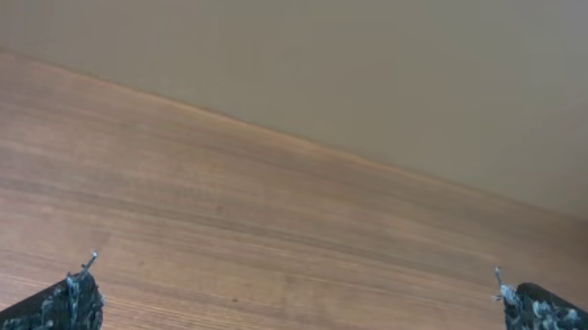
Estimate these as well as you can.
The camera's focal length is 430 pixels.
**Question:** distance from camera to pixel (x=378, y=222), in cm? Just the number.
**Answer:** 53.5

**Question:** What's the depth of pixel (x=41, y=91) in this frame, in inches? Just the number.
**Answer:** 20.8

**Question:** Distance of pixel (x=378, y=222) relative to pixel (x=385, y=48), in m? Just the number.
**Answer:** 0.239

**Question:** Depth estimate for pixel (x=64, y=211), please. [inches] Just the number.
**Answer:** 15.3

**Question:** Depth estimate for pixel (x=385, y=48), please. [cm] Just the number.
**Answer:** 58.3

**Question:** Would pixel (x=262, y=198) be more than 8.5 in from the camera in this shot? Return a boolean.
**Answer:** true

